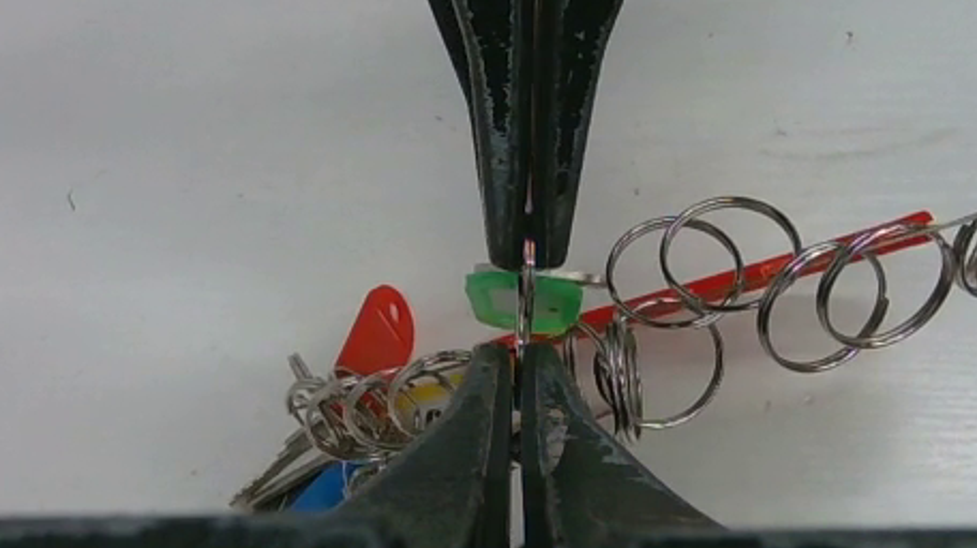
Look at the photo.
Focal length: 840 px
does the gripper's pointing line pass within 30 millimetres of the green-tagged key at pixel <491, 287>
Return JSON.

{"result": true}

